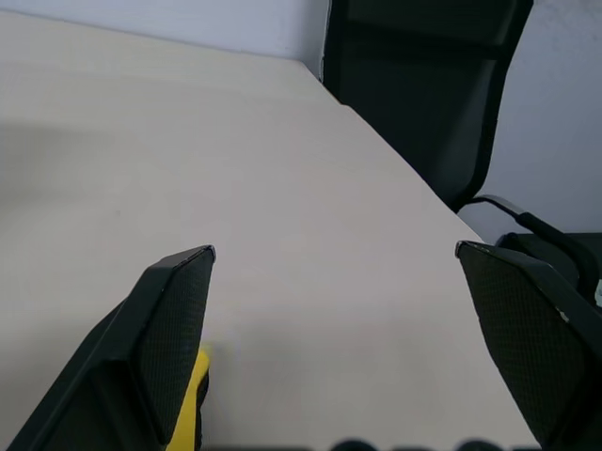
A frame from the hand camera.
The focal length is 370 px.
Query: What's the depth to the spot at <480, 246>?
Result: 3.7 inches.
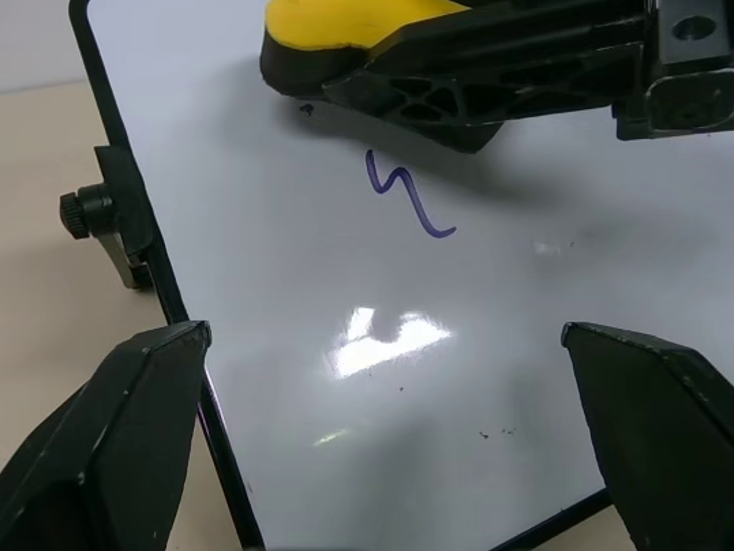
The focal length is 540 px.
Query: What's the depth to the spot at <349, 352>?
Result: 5.7 inches.
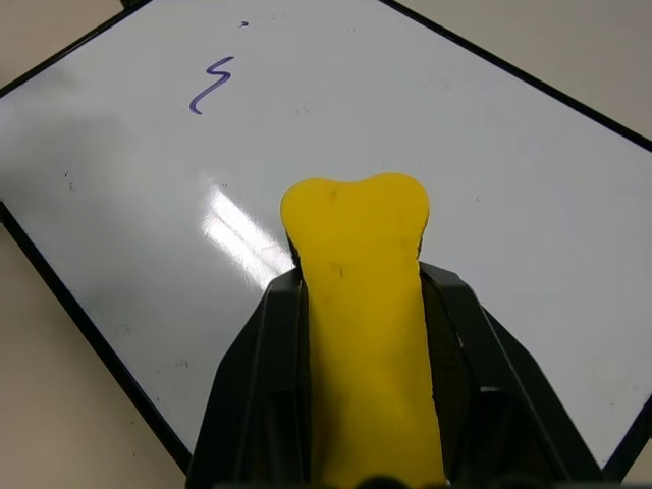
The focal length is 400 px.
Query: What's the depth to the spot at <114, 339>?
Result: 5.4 inches.
